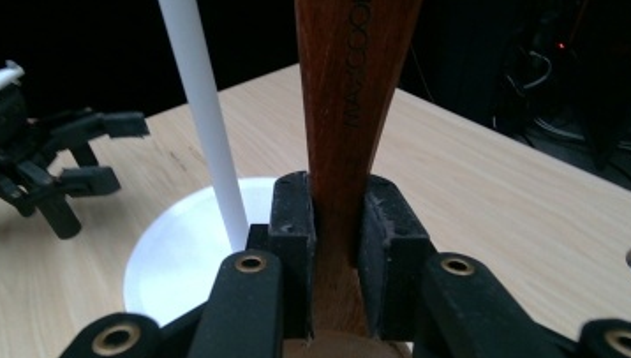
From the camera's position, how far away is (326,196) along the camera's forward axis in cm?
7.8

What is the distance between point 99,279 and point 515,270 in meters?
0.366

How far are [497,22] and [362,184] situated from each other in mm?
1265

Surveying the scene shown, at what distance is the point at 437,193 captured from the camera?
0.412m

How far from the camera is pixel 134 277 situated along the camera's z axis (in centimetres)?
32.4

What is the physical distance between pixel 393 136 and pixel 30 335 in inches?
16.73

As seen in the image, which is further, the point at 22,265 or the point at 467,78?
the point at 467,78

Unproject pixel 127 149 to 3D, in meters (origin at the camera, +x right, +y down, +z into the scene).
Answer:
(-0.249, -0.040, 0.492)

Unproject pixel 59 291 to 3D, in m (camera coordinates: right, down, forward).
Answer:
(-0.228, 0.100, 0.326)

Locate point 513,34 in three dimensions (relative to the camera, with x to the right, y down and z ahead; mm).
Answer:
(611, -448, 1209)

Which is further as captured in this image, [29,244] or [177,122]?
[177,122]

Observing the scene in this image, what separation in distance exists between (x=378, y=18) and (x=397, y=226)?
3.5 cm

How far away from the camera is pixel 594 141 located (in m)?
1.330

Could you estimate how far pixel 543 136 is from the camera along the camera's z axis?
1.547 metres

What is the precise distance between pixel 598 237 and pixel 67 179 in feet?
1.486

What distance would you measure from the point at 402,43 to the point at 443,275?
0.038 meters

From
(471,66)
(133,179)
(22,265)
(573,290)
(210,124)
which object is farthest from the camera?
(471,66)

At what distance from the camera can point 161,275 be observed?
325 mm

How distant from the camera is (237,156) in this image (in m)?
0.475

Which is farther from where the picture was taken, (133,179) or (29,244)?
(133,179)

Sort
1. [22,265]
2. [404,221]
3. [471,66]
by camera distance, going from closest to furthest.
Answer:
[404,221], [22,265], [471,66]

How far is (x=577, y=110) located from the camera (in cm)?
150.7

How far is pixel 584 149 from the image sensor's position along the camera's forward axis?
1.475m
